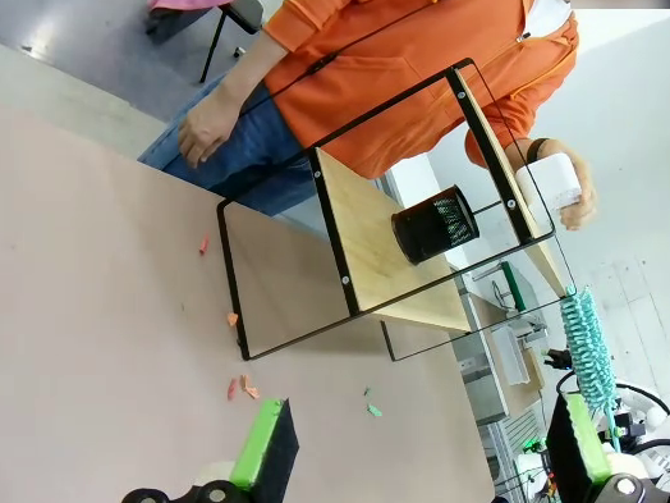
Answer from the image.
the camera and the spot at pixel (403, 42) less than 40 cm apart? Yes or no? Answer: no
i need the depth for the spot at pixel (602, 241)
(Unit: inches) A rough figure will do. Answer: 128 in
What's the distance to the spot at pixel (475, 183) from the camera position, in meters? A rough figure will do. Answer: 2.85 m
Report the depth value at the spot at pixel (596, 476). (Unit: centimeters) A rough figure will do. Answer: 9 cm
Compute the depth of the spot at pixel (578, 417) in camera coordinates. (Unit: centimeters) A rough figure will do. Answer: 11 cm
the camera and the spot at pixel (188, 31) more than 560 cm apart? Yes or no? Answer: no
